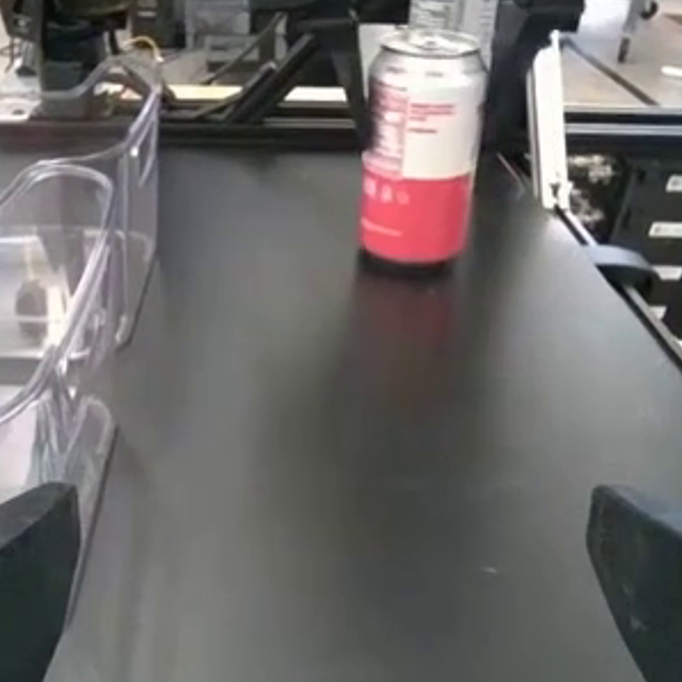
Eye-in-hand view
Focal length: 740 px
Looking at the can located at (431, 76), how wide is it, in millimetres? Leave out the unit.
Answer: 61
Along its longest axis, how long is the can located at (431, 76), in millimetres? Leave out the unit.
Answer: 133
